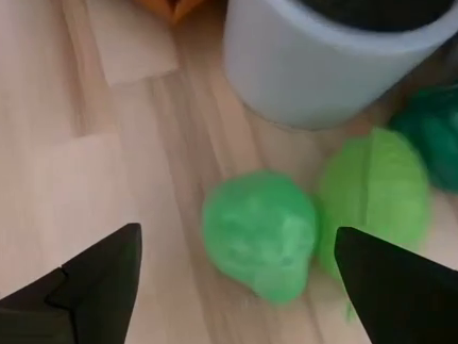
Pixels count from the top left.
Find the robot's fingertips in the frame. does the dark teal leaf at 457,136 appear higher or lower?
Higher.

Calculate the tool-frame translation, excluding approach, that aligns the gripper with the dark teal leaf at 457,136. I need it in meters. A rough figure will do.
0.11 m to the right, 0.02 m up.

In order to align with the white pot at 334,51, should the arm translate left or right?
Right.

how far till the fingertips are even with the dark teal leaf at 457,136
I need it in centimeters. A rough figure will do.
Around 6 cm.

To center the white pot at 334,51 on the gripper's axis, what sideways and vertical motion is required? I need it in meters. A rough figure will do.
0.04 m to the right, 0.06 m up.

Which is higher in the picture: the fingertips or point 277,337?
The fingertips.

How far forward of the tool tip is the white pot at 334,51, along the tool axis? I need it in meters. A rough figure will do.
Around 0.04 m.

